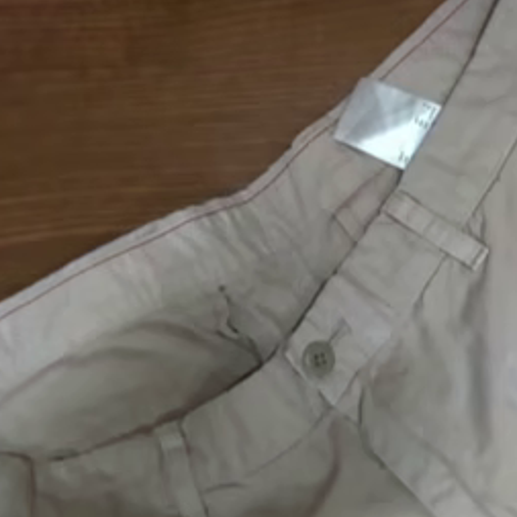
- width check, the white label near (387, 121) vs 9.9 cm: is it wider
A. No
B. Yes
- A
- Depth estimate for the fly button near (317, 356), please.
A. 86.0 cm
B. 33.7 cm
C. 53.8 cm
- B
